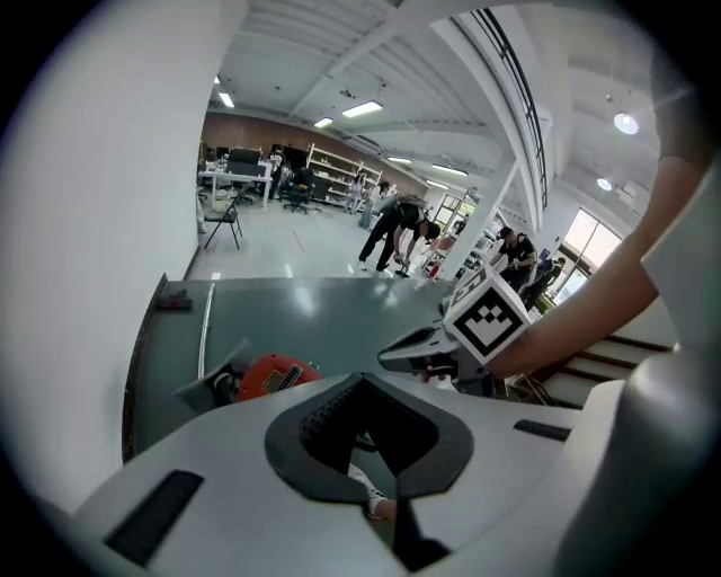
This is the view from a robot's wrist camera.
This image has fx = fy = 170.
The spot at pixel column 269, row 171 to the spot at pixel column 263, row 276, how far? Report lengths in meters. 2.773m
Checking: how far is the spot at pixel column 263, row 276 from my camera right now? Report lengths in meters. 1.791m
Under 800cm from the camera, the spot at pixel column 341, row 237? yes
